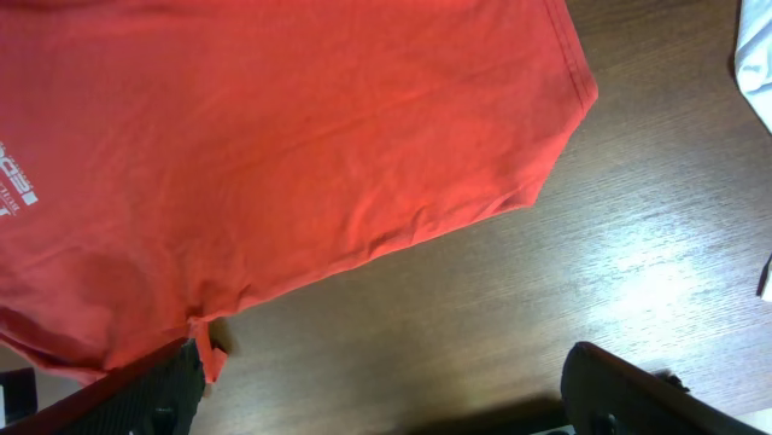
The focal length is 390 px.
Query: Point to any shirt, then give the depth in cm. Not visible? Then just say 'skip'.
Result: (267, 144), 35.4cm
